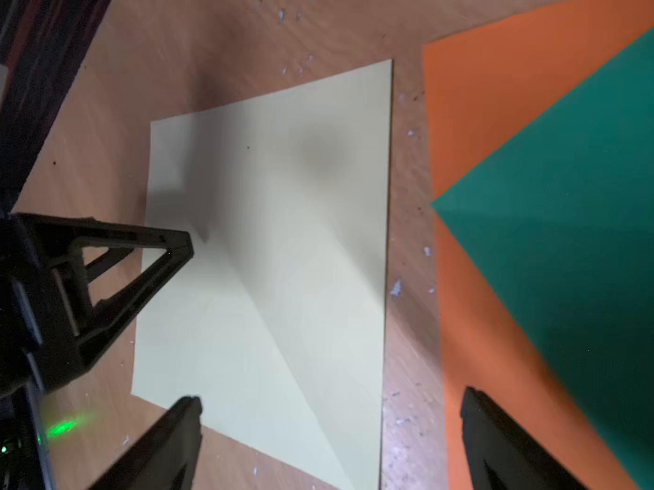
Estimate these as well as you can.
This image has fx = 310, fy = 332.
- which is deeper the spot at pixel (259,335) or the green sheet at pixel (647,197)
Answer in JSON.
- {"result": "spot at pixel (259,335)"}
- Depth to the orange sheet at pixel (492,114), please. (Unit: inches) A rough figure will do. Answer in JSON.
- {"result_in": 5}
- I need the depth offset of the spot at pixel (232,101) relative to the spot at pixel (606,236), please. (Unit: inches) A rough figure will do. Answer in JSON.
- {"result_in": 4}
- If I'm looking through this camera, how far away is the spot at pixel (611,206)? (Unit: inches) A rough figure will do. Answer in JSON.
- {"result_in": 4}
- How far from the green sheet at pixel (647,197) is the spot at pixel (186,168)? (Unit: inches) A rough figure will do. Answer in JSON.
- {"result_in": 9}
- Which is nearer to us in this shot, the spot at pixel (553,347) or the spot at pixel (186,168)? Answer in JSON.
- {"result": "spot at pixel (553,347)"}
